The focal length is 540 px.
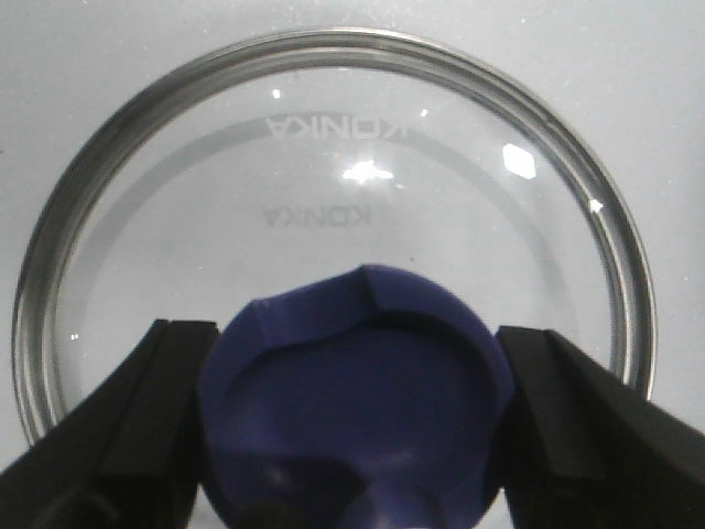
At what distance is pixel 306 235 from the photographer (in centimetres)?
17.4

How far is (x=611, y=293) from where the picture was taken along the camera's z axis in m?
0.153

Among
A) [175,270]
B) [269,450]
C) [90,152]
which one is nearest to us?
[269,450]

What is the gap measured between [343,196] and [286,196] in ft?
0.059

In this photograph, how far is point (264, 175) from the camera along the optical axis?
17.1 cm

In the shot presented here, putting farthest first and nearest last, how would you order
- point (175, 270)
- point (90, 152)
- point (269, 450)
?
1. point (175, 270)
2. point (90, 152)
3. point (269, 450)

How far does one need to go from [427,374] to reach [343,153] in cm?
9.9

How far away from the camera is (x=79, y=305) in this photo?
163 millimetres

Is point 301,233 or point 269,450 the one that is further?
point 301,233

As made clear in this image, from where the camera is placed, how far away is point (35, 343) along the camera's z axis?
0.137 meters

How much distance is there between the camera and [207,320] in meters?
0.169

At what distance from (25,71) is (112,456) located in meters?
0.131

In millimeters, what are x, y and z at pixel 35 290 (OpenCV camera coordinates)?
(-80, 13, 137)

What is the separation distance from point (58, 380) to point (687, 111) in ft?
0.679

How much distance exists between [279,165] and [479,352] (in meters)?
0.104

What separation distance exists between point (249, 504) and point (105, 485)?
0.022m

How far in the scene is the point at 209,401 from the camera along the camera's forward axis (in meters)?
0.084

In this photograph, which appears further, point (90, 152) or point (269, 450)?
point (90, 152)

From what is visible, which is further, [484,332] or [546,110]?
[546,110]

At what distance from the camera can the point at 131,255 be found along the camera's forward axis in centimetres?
16.7

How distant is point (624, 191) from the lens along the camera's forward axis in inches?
7.09

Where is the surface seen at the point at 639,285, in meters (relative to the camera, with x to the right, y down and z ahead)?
(0.078, 0.013, 0.148)

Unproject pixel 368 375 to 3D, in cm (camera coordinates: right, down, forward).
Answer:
(0.2, 2.2, 8.7)
